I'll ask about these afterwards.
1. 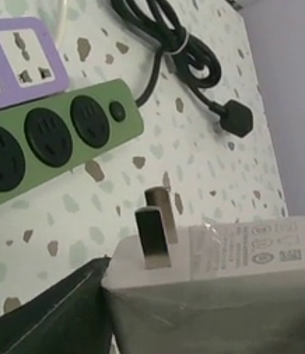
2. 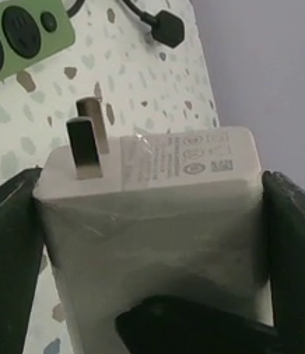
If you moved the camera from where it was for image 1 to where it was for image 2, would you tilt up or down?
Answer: down
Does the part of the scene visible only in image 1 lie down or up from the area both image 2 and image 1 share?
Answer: up
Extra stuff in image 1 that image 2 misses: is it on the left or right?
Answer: left
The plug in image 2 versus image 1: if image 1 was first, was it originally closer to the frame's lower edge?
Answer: yes
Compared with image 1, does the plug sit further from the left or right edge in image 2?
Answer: right
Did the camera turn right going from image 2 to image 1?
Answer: no
